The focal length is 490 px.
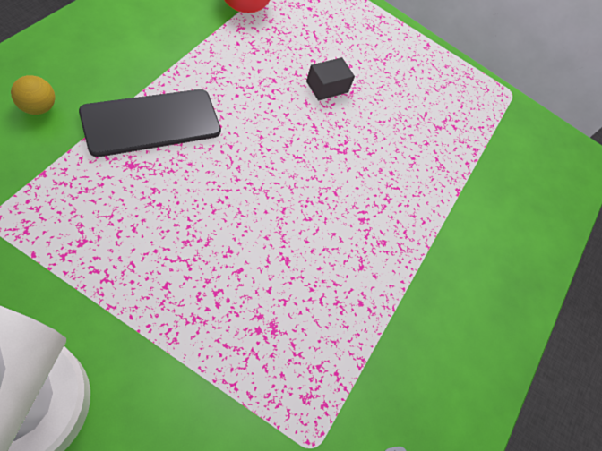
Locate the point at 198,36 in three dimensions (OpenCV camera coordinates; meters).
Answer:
(-0.132, -0.245, 0.647)

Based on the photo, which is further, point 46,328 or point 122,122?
point 122,122

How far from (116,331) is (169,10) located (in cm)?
42.6

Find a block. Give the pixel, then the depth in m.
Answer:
[330, 79], 0.615 m

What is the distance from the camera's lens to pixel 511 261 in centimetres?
58.2

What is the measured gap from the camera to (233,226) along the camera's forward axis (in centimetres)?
53.4

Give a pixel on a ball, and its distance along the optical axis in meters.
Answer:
[32, 95], 0.521 meters

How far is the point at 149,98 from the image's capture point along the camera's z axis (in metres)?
0.578

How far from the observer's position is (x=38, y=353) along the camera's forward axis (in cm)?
32.4

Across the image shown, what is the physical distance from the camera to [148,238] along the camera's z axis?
0.510 m

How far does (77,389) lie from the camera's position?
406 mm

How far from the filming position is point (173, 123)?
1.867 feet

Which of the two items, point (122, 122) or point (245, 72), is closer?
point (122, 122)

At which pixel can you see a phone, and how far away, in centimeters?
[148, 122], 56.3 centimeters

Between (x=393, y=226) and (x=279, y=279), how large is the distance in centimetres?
15.2

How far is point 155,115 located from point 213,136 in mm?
68

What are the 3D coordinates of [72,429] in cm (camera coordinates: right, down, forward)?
(-17.8, 15.9, 39.7)

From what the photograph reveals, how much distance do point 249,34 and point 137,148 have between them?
23.5 centimetres

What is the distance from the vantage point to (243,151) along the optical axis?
0.580 meters

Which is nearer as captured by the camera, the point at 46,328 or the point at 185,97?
the point at 46,328
